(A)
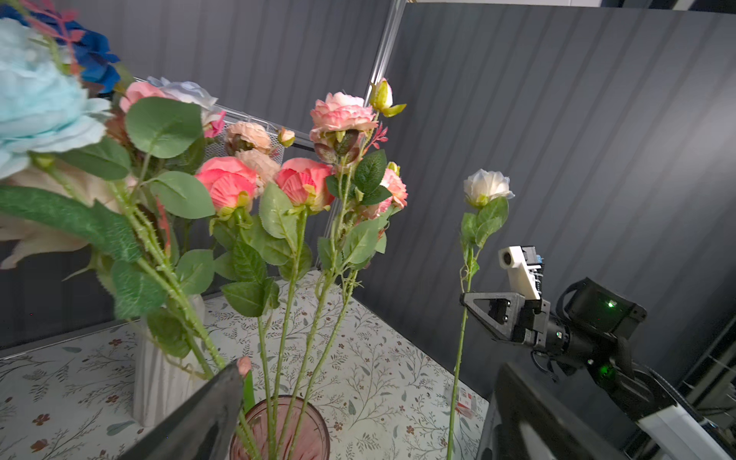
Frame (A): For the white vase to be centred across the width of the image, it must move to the right.
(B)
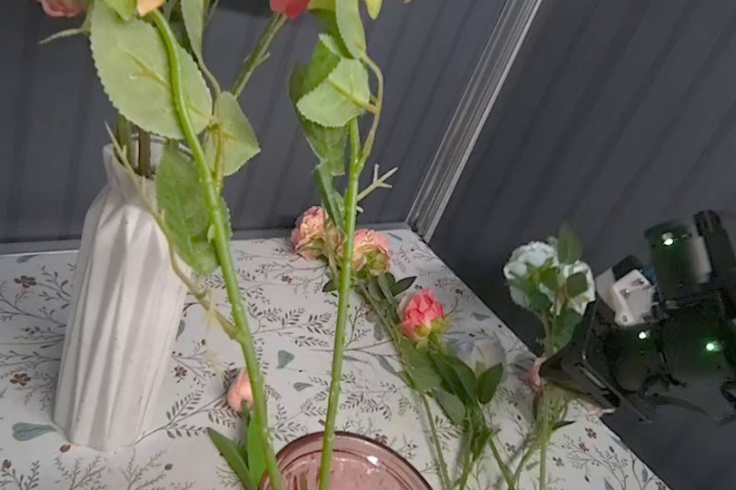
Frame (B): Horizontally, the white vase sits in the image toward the left.
